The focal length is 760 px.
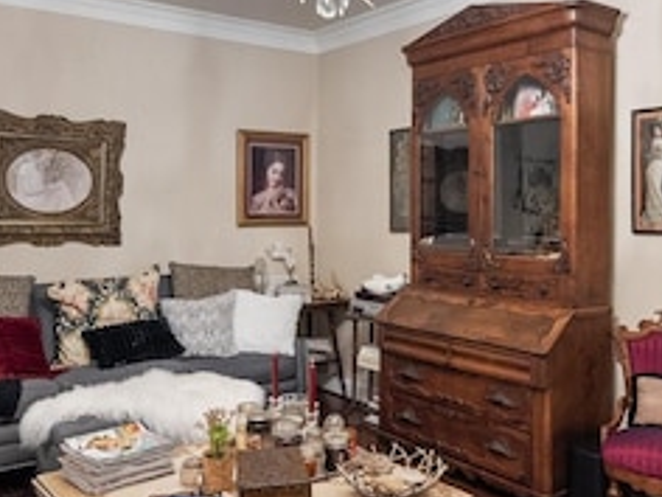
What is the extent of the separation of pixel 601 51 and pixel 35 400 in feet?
10.8

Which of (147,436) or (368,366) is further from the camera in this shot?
(368,366)

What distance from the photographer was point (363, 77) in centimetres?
543

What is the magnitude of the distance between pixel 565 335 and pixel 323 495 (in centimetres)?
156

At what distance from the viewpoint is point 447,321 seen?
3.94 meters

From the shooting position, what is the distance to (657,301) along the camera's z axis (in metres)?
3.52

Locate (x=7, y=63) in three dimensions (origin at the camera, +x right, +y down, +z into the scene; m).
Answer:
(-1.96, -1.14, 4.69)

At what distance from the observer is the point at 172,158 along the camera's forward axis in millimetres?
5316

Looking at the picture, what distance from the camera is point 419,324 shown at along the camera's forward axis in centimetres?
406

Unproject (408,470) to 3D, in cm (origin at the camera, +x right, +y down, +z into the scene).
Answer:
(26, 72, 251)

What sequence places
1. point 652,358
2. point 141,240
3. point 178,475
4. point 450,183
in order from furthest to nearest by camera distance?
point 141,240 → point 450,183 → point 652,358 → point 178,475

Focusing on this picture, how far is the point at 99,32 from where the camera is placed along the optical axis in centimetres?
498

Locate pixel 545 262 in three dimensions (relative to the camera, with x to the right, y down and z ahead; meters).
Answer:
(1.06, 0.06, 3.64)

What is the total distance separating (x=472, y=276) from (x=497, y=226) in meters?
0.31

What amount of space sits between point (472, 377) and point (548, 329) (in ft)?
1.59

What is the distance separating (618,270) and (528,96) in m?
0.98

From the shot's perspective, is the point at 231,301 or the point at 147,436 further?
the point at 231,301

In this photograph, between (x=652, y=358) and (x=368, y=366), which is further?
(x=368, y=366)

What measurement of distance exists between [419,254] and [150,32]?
2.43 meters

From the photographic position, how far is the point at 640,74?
11.6 feet

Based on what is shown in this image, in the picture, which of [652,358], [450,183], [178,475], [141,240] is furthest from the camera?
[141,240]

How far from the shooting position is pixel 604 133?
3626 mm

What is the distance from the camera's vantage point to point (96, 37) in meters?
4.97
